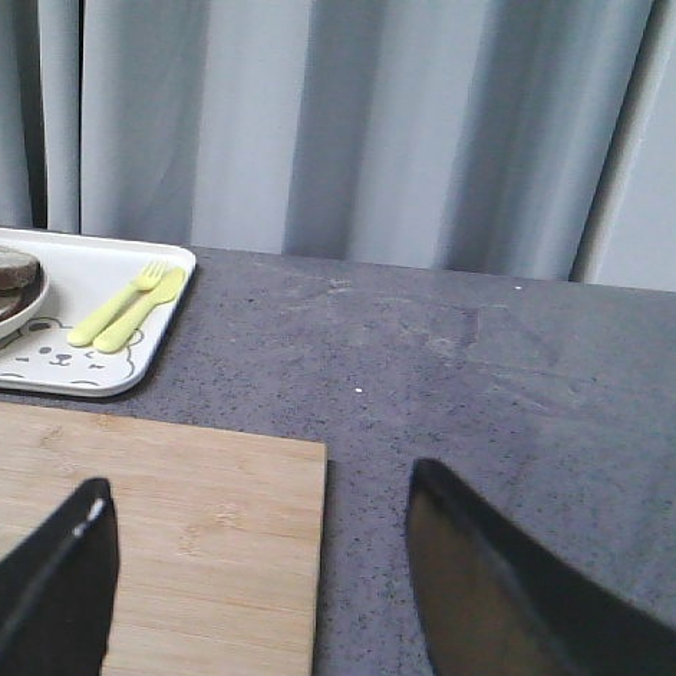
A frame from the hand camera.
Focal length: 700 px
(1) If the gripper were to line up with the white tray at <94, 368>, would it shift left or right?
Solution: left
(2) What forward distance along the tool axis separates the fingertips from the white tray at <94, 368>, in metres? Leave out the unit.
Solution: 0.397
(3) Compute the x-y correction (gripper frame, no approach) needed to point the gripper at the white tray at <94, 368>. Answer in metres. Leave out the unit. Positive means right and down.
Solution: (-0.128, 0.147)
